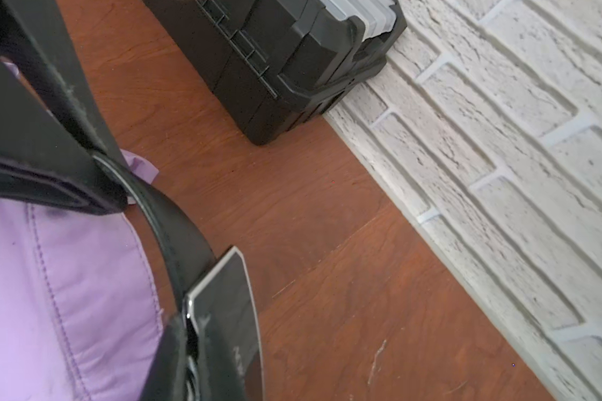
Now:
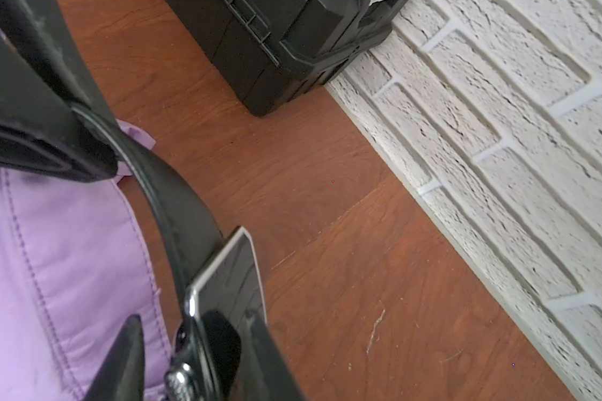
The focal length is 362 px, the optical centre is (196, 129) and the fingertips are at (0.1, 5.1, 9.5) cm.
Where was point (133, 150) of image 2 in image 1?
[141, 189]
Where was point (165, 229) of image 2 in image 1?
[168, 257]
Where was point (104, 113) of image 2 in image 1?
[116, 156]
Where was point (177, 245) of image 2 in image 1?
[178, 271]
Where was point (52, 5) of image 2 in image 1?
[79, 75]
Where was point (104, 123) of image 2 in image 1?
[118, 166]
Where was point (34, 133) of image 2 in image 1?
[62, 178]
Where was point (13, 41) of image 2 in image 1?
[47, 104]
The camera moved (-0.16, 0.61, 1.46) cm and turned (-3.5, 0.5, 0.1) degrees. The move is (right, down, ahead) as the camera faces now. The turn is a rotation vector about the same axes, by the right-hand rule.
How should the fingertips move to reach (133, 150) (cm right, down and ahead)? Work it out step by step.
Same point in image 1: (141, 189)
Lens distortion: small, but non-square pixels can throw off triangulation
Estimated depth ≈ 9.2 cm
Right of the camera = (x - centre x) × depth / focal length = (133 - 196) × 9.2 / 362 = -1.6 cm
Down from the camera = (y - centre y) × depth / focal length = (150 - 129) × 9.2 / 362 = 0.5 cm
From the fingertips = (right, down, depth) - fingertips = (-1.6, 0.5, 9.2) - (0.1, 5.1, 9.5) = (-1.7, -4.6, -0.3) cm
Between the fingers? no
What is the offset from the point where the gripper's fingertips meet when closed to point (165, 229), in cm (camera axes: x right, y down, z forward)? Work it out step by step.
Same point in image 1: (168, 257)
Lens distortion: small, but non-square pixels can throw off triangulation
Estimated depth ≈ 9.0 cm
Right of the camera ≈ -0.8 cm
Down from the camera ≈ 2.3 cm
From the fingertips = (right, down, depth) - fingertips = (-0.8, 2.3, 9.0) - (0.1, 5.1, 9.5) = (-0.9, -2.8, -0.5) cm
Between the fingers? no
